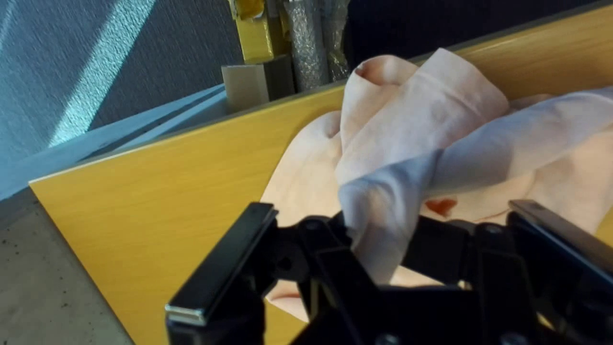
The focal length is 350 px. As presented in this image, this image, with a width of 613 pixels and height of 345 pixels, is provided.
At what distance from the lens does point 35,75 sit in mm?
1288

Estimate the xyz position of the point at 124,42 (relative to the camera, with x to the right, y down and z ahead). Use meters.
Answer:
(-0.590, -0.423, 1.147)

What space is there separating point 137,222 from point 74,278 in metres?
0.131

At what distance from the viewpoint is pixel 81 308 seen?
0.429 m

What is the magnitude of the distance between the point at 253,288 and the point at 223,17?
1.062 m

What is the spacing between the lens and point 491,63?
239 mm

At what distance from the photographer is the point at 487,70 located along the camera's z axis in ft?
0.792

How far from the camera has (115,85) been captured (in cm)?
122.3

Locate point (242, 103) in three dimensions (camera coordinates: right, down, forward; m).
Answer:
(-0.112, -0.123, 0.625)

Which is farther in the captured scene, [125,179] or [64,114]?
[64,114]

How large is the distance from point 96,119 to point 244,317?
1448 millimetres

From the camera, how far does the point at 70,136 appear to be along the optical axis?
1.370 m

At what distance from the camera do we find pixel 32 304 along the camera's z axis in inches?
15.03

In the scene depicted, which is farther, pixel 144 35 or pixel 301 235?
pixel 144 35

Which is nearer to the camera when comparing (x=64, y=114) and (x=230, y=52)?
(x=230, y=52)

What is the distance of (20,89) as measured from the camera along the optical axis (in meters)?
1.329

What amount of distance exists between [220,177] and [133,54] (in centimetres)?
103.5
